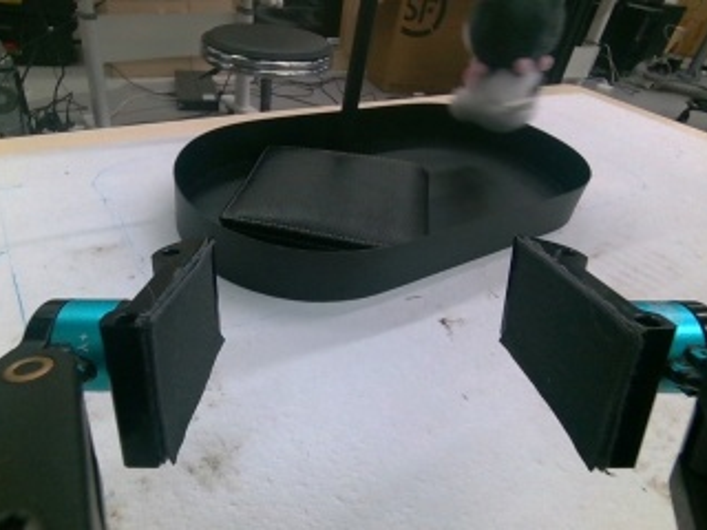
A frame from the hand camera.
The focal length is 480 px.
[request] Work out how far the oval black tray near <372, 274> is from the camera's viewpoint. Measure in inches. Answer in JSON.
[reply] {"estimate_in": 9.3}
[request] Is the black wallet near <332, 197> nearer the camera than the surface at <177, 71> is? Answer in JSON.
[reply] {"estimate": true}
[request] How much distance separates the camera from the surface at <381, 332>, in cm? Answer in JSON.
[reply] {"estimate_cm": 22.6}
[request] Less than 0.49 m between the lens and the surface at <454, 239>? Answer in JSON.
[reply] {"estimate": true}
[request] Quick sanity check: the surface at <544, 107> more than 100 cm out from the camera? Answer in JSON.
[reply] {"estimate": false}
